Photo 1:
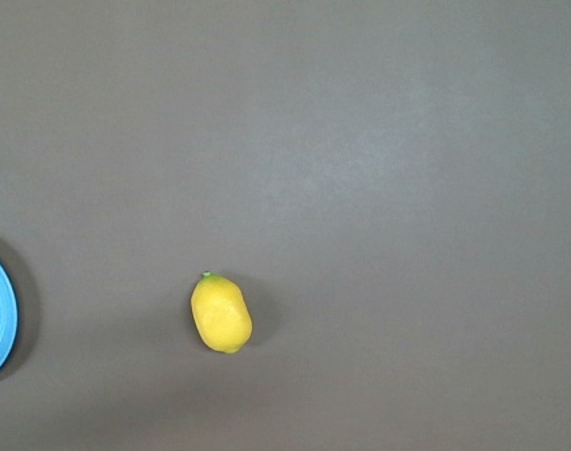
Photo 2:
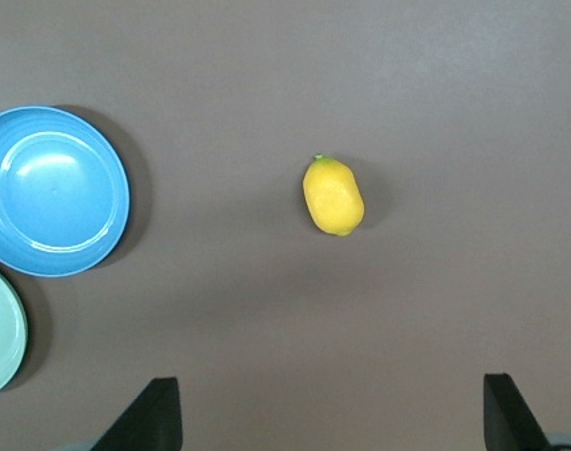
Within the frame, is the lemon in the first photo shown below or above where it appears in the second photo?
Below

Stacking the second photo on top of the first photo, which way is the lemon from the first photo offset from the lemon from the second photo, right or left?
Left

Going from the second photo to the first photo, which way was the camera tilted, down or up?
Up

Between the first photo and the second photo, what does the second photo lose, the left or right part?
Right

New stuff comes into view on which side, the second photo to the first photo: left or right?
Right

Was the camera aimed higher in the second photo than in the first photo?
No

